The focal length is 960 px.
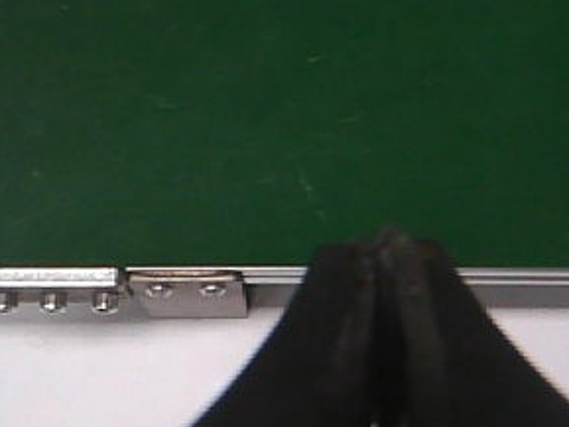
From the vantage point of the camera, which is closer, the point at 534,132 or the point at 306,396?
the point at 306,396

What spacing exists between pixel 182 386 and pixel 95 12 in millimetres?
132

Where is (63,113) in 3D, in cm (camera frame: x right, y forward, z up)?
(-6.7, 30.3, 3.1)

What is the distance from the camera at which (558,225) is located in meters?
0.292

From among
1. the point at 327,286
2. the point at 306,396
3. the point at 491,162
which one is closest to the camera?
the point at 306,396

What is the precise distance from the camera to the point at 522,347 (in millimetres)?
351

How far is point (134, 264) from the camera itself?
29.0 centimetres

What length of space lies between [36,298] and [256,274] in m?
0.065

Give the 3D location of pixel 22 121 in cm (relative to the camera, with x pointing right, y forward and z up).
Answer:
(-7.9, 30.2, 2.9)

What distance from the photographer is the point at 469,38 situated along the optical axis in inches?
12.14

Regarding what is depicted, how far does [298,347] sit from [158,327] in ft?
0.888

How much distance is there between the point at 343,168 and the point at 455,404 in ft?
0.734

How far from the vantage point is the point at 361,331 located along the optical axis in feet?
0.309

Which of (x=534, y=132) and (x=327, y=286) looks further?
(x=534, y=132)

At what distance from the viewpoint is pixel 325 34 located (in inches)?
12.18

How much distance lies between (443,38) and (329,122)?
0.048 m

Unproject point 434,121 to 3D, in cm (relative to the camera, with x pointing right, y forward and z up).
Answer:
(4.7, 30.1, 2.9)

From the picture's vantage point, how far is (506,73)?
30.5 cm

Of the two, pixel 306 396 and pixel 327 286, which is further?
pixel 327 286

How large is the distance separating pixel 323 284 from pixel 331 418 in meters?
0.028

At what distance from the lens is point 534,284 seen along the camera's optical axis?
0.295m

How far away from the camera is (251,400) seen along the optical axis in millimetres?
80

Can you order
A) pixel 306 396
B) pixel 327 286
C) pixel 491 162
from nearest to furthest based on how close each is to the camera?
pixel 306 396 → pixel 327 286 → pixel 491 162
